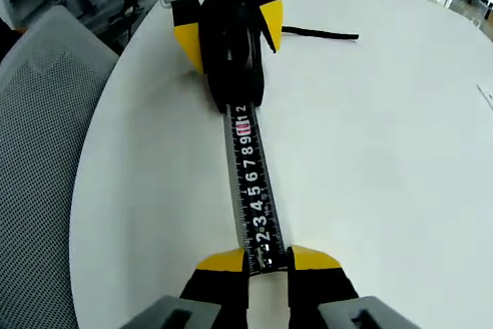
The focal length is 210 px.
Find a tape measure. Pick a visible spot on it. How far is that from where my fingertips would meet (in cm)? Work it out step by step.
Where the fingertips would meet: at (277, 246), depth ≈ 12.5 cm
Tape measure: at (258, 219), depth ≈ 12.6 cm
Ahead = object depth - fingertip depth = 12.6 - 12.5 = 0.1 cm
Right of the fingertips ≈ -1.2 cm
Down from the fingertips ≈ -1.9 cm
Total distance = sqrt(ahead^2 + right^2 + down^2) = sqrt(0.1^2 + (-1.2)^2 + (-1.9)^2) = 2.2 cm
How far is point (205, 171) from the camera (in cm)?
15.6
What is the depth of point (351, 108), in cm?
18.4
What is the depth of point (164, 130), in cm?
17.5
